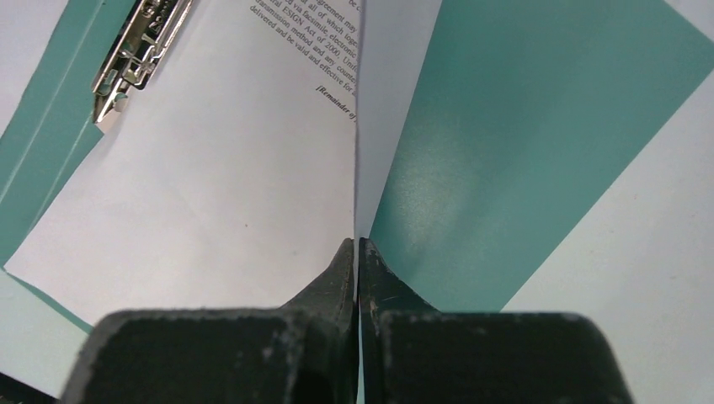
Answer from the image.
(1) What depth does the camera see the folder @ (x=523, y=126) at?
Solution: 17.4 cm
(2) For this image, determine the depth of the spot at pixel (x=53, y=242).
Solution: 19.9 cm
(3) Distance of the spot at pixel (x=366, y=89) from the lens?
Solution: 16.7 cm
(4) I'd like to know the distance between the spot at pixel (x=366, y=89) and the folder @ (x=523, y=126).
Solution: 7.8 cm
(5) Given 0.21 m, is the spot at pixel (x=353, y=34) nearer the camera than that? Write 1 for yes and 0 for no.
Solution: 1
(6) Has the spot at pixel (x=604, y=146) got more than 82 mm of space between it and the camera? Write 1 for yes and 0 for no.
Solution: 1
